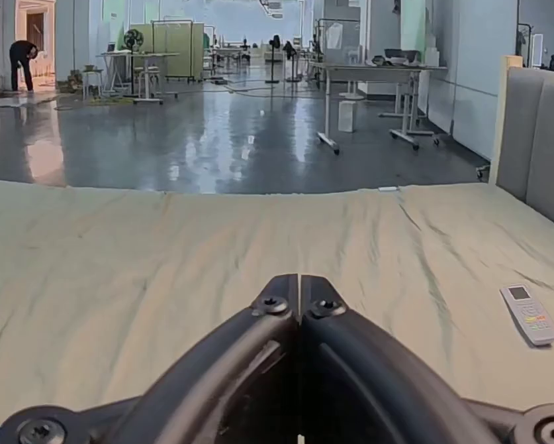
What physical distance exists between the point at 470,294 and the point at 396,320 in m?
0.148

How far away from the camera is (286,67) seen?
21.187 feet

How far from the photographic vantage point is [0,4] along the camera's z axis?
17.362ft

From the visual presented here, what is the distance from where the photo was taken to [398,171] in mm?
2659

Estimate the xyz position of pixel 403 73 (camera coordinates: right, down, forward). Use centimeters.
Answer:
(113.5, -128.3, 302.8)

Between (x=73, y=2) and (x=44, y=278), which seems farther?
(x=73, y=2)

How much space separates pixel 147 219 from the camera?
0.846 meters

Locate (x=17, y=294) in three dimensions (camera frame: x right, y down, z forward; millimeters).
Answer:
(-434, 150, 547)

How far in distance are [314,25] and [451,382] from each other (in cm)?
693.3

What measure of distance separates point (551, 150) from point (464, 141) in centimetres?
254.2

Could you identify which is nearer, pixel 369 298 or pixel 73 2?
pixel 369 298

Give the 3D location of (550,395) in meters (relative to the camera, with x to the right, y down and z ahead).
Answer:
(0.326, 0.244, 0.368)

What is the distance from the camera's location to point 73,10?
18.043 feet

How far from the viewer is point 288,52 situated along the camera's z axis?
20.421 feet

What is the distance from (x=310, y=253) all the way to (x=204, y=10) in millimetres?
6997

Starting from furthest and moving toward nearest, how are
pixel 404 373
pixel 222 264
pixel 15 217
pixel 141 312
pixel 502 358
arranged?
pixel 15 217 → pixel 222 264 → pixel 141 312 → pixel 502 358 → pixel 404 373

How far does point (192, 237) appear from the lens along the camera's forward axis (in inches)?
30.87

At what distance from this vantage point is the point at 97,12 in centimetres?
568.6

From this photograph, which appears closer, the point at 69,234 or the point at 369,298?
the point at 369,298

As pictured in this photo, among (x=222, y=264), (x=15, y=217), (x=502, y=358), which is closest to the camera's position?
(x=502, y=358)

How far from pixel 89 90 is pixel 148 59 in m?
1.305

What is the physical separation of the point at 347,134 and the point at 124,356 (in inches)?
137.85

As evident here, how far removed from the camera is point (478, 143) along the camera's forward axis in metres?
2.745
